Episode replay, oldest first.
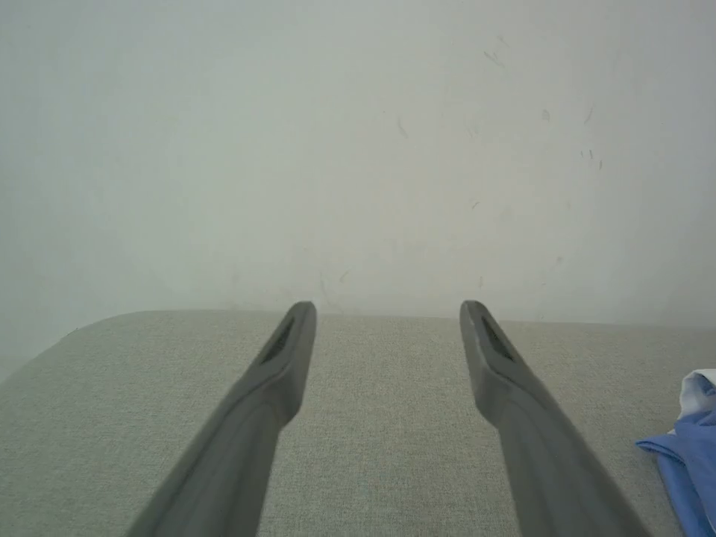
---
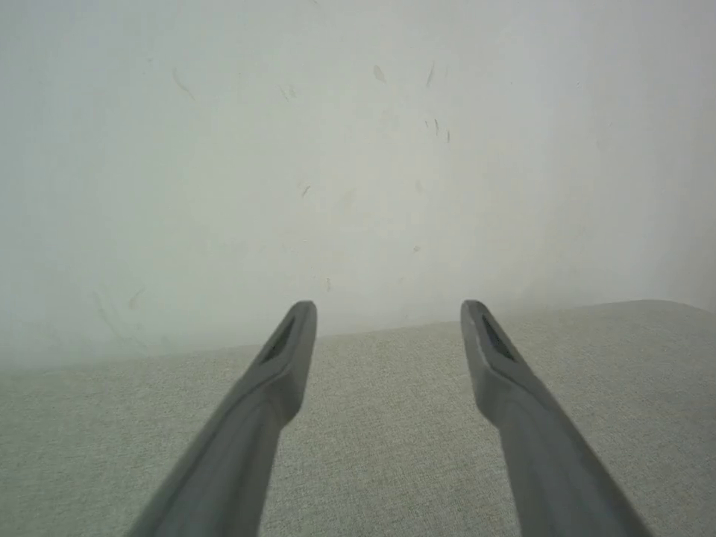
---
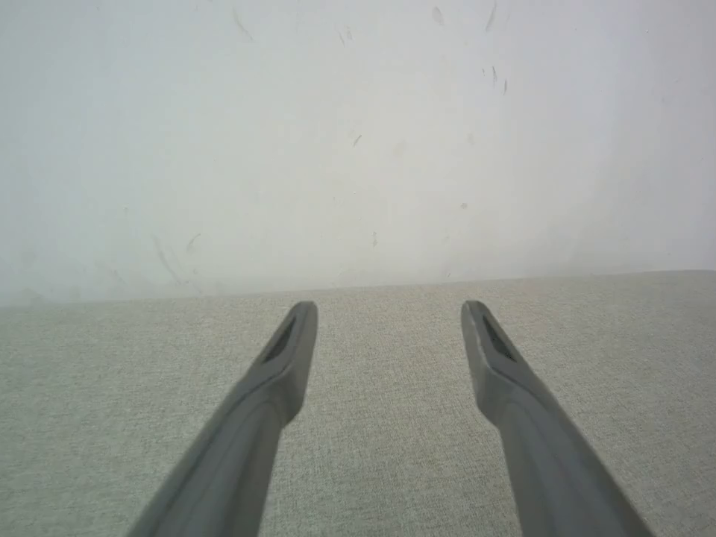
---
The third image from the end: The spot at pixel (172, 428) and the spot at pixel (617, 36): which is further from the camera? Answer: spot at pixel (617, 36)
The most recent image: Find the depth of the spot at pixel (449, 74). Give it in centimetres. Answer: 40.3
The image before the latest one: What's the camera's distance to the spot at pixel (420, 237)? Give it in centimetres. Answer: 50.9
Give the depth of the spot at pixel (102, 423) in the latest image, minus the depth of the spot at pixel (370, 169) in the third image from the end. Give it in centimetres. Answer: -29.3
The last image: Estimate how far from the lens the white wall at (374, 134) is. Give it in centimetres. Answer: 42.7
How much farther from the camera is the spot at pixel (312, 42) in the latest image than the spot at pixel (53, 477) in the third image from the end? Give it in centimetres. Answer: 9.6
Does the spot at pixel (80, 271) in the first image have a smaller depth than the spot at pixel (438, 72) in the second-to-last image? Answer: No.
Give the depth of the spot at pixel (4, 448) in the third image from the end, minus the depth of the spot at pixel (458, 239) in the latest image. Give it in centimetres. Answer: -22.8
